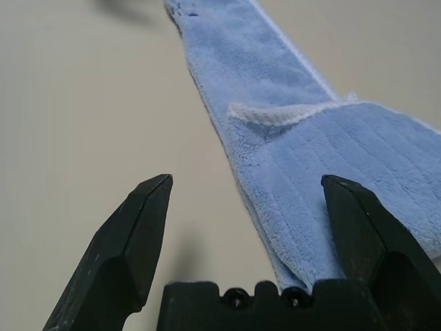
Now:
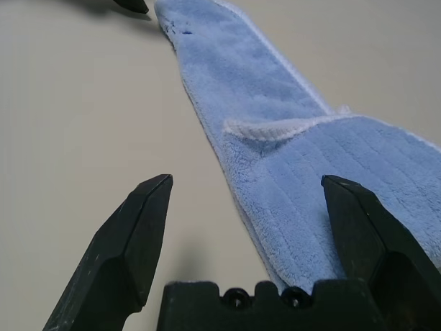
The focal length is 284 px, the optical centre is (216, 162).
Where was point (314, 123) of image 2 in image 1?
[320, 109]
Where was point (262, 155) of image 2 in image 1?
[266, 140]
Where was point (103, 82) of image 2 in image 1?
[107, 64]
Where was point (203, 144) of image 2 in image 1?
[207, 128]
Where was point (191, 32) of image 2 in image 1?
[197, 14]
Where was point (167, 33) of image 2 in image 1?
[172, 15]
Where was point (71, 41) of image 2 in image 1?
[75, 22]
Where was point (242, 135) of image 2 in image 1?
[247, 119]
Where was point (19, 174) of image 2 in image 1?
[23, 155]
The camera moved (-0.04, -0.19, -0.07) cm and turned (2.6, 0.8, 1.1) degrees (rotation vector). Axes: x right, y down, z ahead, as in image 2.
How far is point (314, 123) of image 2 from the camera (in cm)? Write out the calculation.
Same point in image 1: (320, 109)
Lens distortion: small
Corrected for the turn = (320, 109) rotated by (-2.6, -0.8, -1.1) degrees = (314, 121)
Disparity in y = 121 - 123 = -2 px, too small to triangulate
Depth by eye ~ 19.9 cm
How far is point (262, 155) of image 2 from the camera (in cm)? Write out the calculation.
Same point in image 1: (266, 140)
Lens distortion: small
Corrected for the turn = (266, 140) rotated by (-2.6, -0.8, -1.1) degrees = (261, 152)
Disparity in y = 152 - 155 = -3 px, too small to triangulate
Depth by eye ~ 18.4 cm
